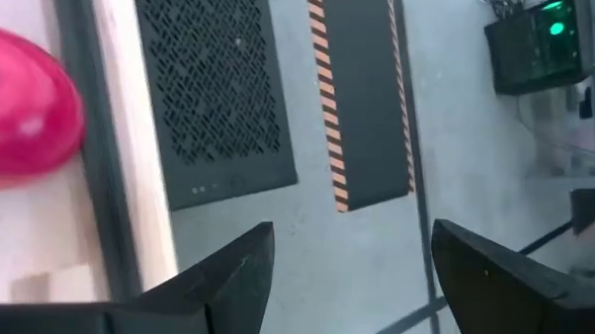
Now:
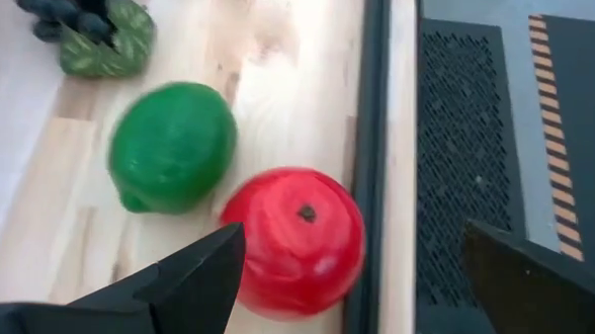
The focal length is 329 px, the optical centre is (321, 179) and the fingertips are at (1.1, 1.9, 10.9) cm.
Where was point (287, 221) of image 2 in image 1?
out of view
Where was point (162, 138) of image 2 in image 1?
out of view
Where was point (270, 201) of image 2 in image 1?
out of view
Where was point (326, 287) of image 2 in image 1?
[42, 147]
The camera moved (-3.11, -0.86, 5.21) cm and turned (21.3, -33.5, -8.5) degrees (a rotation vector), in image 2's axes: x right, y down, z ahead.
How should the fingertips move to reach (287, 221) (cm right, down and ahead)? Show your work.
Same point in image 1: out of view, so can't triangulate
Estimated depth ≈ 15.2 cm
Right of the camera = (x − centre x) × depth ÷ focal length = (287 − 321) × 15.2 ÷ 329 = -1.6 cm
Down from the camera = (y − centre y) × depth ÷ focal length = (221 − 179) × 15.2 ÷ 329 = 1.9 cm
Offset = (right, down, depth) − fingertips = (-1.6, 1.9, 15.2) − (1.1, 1.9, 10.9) = (-2.7, 0.0, 4.3) cm
Would closing now pinch that exact spot? no
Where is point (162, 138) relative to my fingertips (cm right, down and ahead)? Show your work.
Same point in image 1: out of view, so can't triangulate
Estimated depth ≈ 18.0 cm
Right of the camera = (x − centre x) × depth ÷ focal length = (162 − 321) × 18.0 ÷ 329 = -8.7 cm
Down from the camera = (y − centre y) × depth ÷ focal length = (138 − 179) × 18.0 ÷ 329 = -2.2 cm
Offset = (right, down, depth) − fingertips = (-8.7, -2.2, 18.0) − (1.1, 1.9, 10.9) = (-9.8, -4.1, 7.1) cm
Would closing now pinch that exact spot? no
